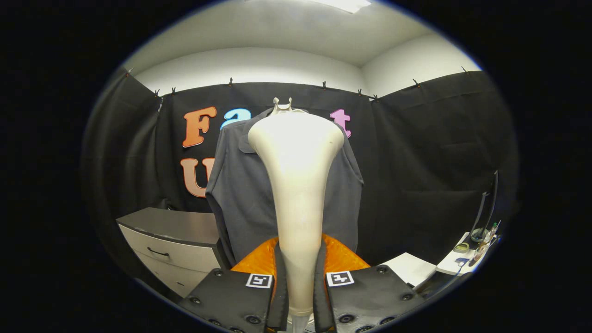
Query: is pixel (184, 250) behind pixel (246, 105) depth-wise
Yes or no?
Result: no
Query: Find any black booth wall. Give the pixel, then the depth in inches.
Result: (416, 148), 36 in
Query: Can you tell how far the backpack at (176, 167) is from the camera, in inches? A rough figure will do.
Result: I'd need a view that shows the backpack, and this one doesn't.
